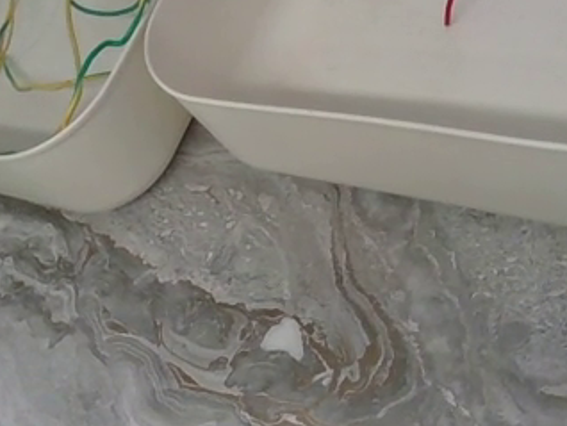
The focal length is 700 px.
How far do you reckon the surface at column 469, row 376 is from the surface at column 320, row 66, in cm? 18.5 cm
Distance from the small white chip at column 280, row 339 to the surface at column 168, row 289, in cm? 7.1 cm
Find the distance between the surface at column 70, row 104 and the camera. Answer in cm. 44.1 cm
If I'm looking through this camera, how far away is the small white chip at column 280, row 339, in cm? 31.3 cm
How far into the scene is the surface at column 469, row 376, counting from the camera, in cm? 27.4 cm
